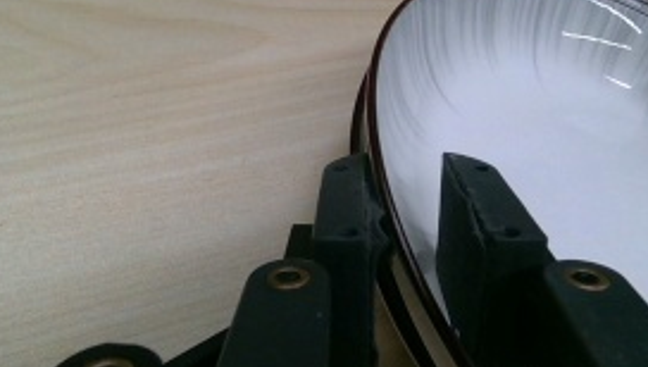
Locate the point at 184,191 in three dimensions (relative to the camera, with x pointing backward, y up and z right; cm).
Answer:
(-15.2, -0.2, -4.0)

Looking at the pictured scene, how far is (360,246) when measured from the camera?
0.250 ft

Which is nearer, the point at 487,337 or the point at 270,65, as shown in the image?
the point at 487,337

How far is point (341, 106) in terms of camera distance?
183 mm

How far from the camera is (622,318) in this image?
59mm

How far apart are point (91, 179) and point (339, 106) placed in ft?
0.27

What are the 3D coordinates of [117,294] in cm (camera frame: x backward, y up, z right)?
(-13.4, -2.8, -5.1)

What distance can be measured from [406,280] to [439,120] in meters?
0.08

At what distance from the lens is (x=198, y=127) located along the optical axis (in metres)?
0.16

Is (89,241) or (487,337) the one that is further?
(89,241)

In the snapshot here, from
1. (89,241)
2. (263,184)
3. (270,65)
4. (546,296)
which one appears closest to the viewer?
(546,296)

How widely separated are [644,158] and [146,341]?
0.18m

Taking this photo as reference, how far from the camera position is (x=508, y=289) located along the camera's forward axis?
73 millimetres

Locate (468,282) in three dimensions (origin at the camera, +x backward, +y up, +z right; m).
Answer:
(-0.080, -0.015, 0.023)

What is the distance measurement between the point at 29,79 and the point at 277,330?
0.14 meters

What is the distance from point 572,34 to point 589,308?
0.15 meters

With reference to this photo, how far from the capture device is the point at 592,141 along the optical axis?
7.17 inches

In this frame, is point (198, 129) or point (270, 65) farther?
point (270, 65)

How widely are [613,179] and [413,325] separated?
0.13 metres

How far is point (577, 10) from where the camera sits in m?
0.18

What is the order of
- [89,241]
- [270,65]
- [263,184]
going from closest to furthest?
1. [89,241]
2. [263,184]
3. [270,65]

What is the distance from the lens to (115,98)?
161 mm

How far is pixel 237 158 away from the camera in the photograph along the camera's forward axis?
0.16 m
